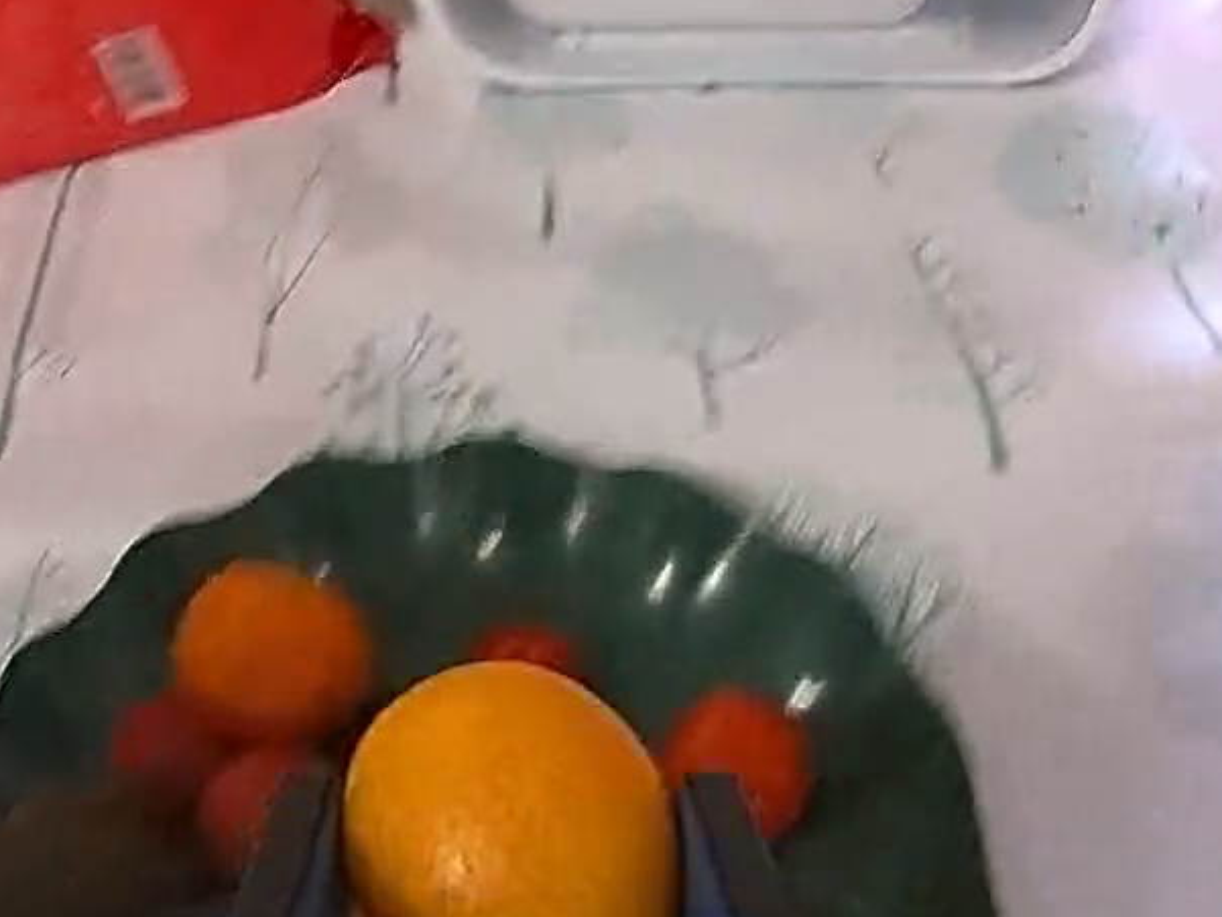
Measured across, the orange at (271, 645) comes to 5 cm.
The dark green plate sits 29 cm from the camera.
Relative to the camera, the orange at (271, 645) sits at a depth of 27 cm.
